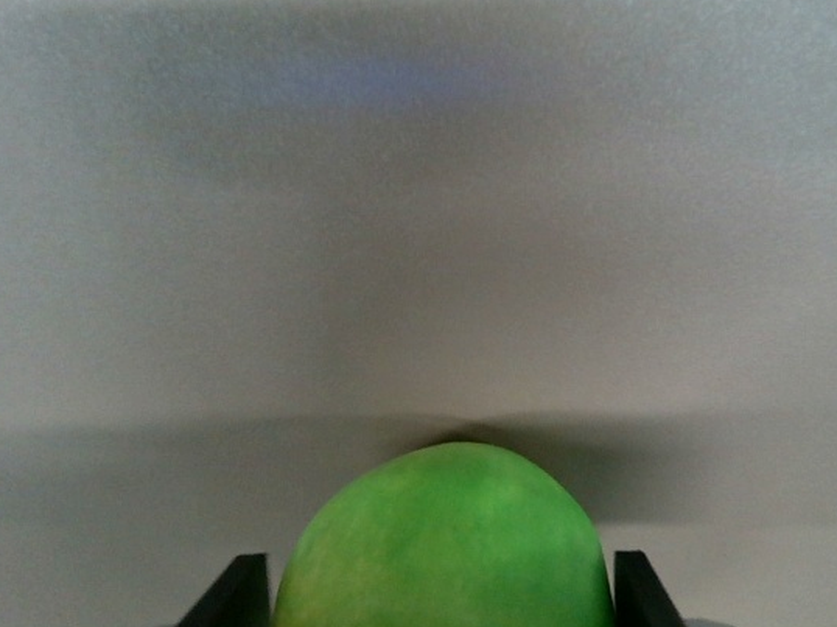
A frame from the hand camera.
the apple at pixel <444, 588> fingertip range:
5.2 centimetres.
